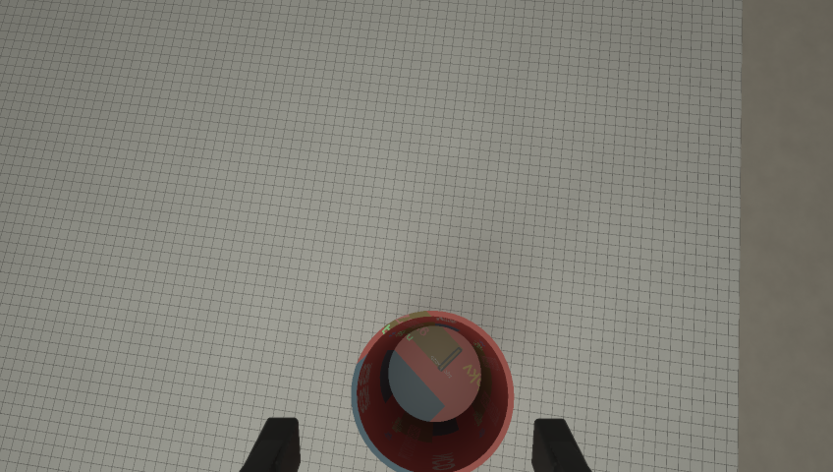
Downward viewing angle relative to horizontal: 79 degrees
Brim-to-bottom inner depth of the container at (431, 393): 0.12 m
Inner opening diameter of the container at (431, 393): 0.09 m
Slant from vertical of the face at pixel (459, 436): 3 degrees
